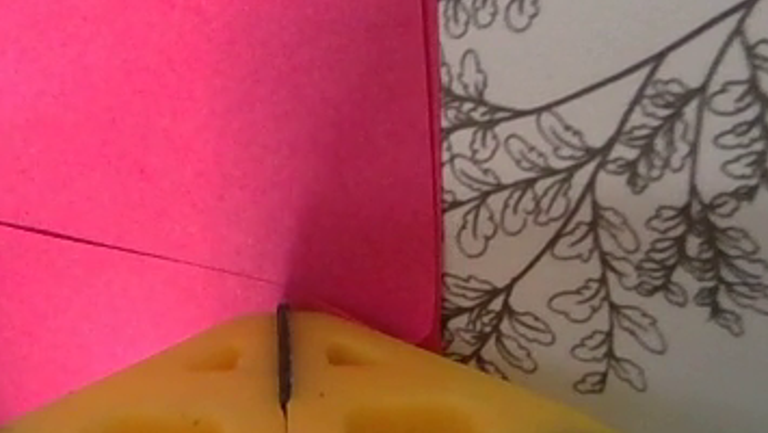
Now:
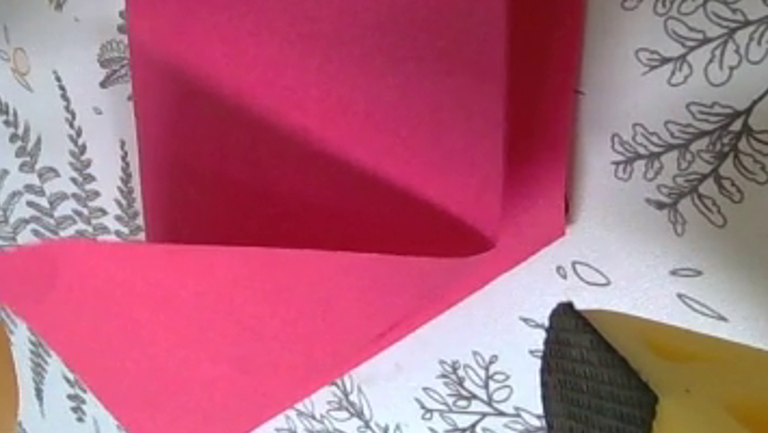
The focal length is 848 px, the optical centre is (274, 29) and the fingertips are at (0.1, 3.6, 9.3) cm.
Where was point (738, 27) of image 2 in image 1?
[491, 190]
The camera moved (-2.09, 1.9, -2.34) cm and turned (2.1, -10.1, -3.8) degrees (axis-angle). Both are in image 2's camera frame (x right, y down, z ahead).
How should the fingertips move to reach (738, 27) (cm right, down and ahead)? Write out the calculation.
Match in image 1: (491, 190)
Lens distortion: small
Corrected for the turn = (491, 190) rotated by (-2.1, 10.1, 3.8) degrees = (649, 254)
Shift in y = 254 - 27 = 227 px
Pixels from centre = 254 - 29 = 225 px
Depth = (focal length * move down - pixels from centre * move ahead) / shift = (848 * 1.9 - 225 * (-2.34)) / 227 = (1611.2 - (-526.5)) / 227 = 2137.7 / 227 = 9.4 cm
Right of the camera = (x - centre x) * depth / focal length = (738 - 274) * 9.4 / 848 = 5.1 cm
Down from the camera = (y - centre y) * depth / focal length = (27 - 29) * 9.4 / 848 = 0.0 cm
Offset = (right, down, depth) - fingertips = (5.1, 0.0, 9.4) - (0.1, 3.6, 9.3) = (5.0, -3.6, 0.1) cm
Would closing now pinch that exact spot? no
